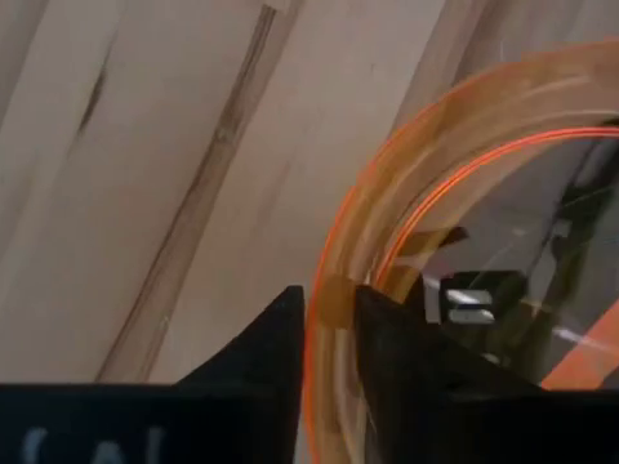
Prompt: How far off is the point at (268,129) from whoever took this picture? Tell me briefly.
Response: 13.9cm, roughly.

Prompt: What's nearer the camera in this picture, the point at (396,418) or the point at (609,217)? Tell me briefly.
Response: That's the point at (396,418).

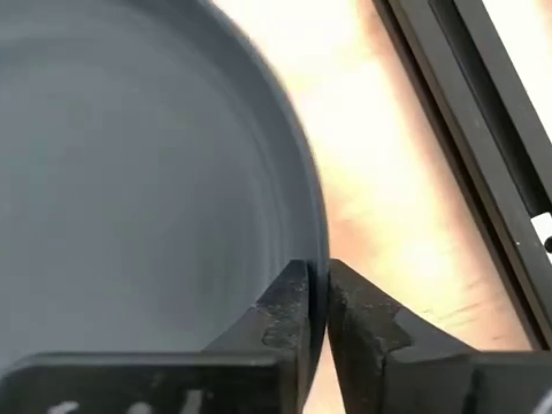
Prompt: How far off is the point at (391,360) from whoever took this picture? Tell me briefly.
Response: 5.8cm, roughly.

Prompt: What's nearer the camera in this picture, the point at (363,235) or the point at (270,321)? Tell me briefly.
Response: That's the point at (270,321).

